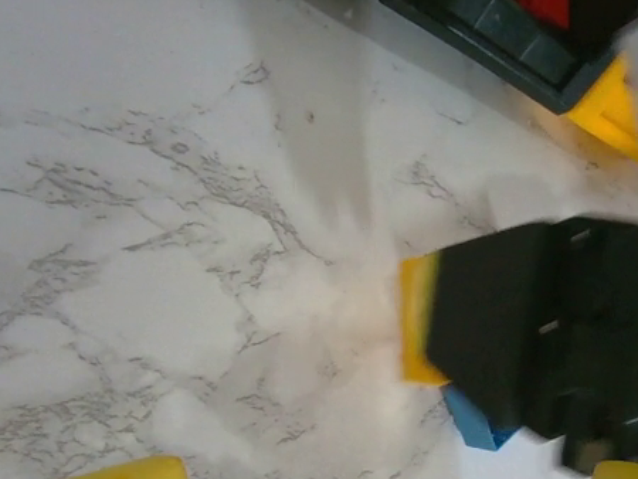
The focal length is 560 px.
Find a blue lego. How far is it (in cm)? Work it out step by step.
Location: (478, 434)
Edge pixels: (447, 407), (503, 444)
Apparent size = √((503 − 447)² + (444 − 407)²) = 67 px
True size ≈ 3.1 cm
Depth = focal length × true size / apparent size = 560 × 3.1 / 67 = 25.9 cm
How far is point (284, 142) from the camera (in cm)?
22.0
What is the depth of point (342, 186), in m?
0.235
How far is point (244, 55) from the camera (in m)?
0.211
